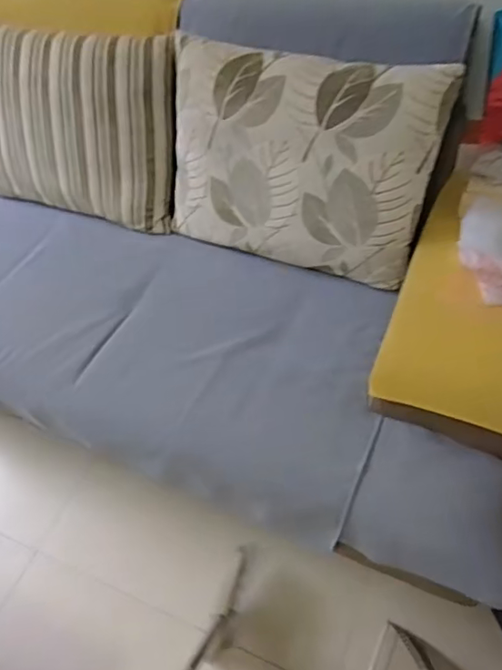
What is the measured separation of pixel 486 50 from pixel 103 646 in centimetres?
161.2

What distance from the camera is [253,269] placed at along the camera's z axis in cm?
135.2

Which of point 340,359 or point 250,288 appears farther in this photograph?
point 250,288

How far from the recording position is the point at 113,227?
60.18 inches

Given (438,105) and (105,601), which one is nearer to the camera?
(438,105)

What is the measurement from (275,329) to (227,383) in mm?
167

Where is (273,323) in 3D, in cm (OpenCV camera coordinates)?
(5.2, -2.7, 124.6)

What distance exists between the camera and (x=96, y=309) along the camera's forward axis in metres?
1.38

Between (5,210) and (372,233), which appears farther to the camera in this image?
(5,210)

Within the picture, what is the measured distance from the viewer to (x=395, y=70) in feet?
3.57

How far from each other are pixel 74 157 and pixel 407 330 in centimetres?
100.6

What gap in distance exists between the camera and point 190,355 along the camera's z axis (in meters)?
1.24

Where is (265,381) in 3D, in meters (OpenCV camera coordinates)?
(0.031, 0.103, 1.172)

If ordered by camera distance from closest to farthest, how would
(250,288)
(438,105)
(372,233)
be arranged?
(438,105), (372,233), (250,288)

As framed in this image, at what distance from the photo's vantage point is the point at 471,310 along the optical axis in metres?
1.09

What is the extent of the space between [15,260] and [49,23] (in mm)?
669

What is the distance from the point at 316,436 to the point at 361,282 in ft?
1.39

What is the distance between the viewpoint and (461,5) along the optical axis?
109.0cm

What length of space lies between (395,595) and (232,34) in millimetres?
1395

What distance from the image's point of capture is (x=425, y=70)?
107.7cm

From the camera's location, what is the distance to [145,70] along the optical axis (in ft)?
4.28

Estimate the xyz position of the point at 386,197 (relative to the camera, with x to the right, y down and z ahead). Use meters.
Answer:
(0.290, -0.296, 1.146)

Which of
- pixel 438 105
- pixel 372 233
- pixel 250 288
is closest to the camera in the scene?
pixel 438 105
